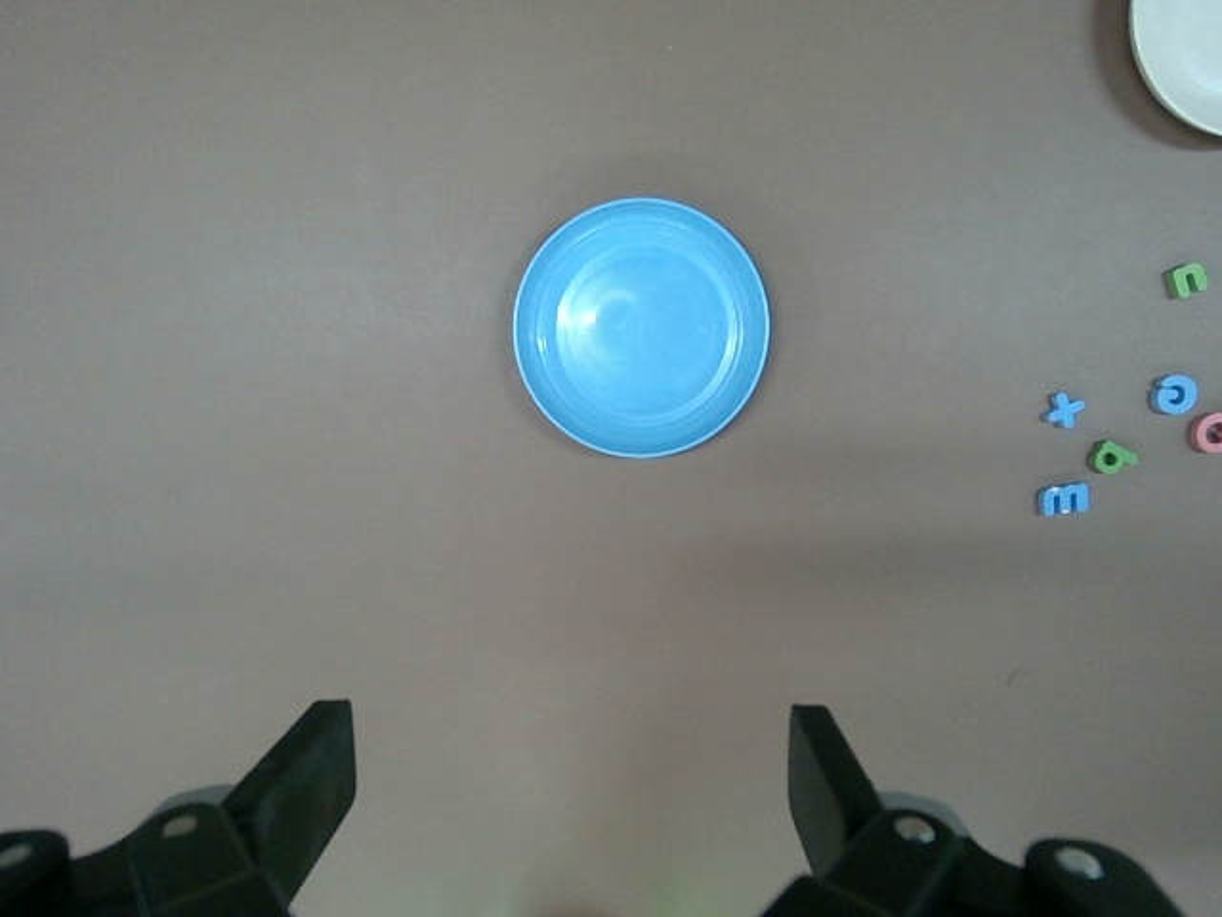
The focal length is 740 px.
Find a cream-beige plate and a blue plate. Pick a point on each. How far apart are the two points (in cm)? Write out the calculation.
Cream-beige plate: pixel (1184, 58), depth ≈ 56.1 cm
Blue plate: pixel (642, 325), depth ≈ 59.5 cm
Offset across the image ≈ 45.7 cm
Depth offset = 59.5 - 56.1 = 3.4 cm
Distance = sqrt(offset across the image^2 + depth offset^2) = sqrt(45.7^2 + 3.4^2) = 45.8 cm
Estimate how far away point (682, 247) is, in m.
0.583
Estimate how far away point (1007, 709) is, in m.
0.645
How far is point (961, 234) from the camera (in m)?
0.586
